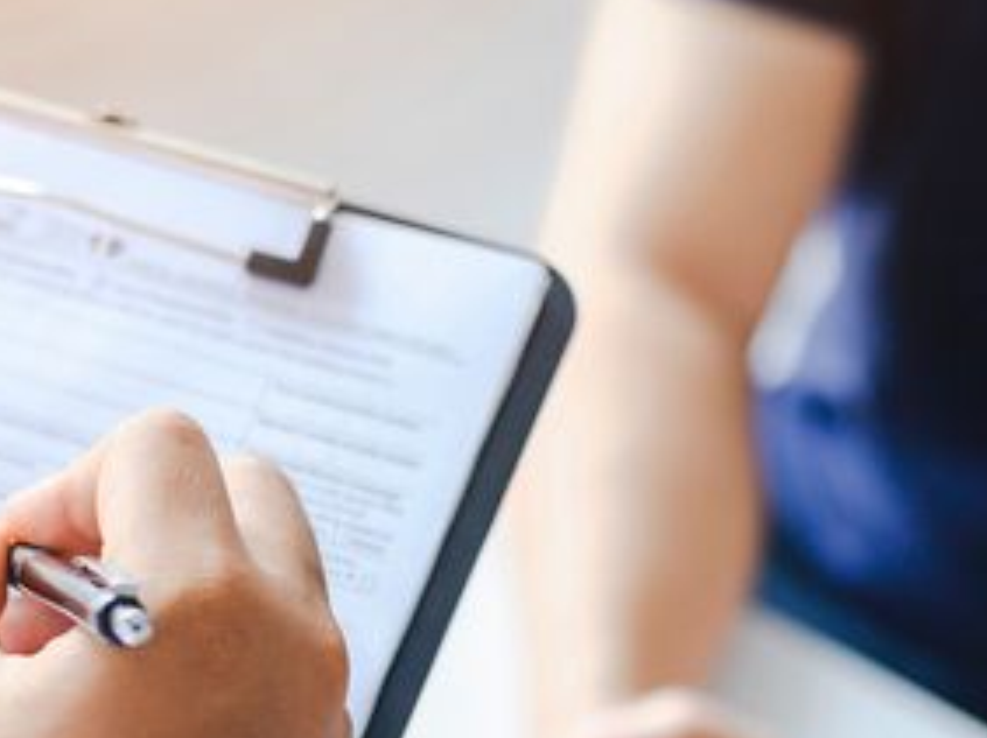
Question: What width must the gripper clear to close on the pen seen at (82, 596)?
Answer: 12 millimeters

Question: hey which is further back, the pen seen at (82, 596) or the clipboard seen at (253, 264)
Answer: the clipboard

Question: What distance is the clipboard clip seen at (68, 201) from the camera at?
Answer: 707 millimeters

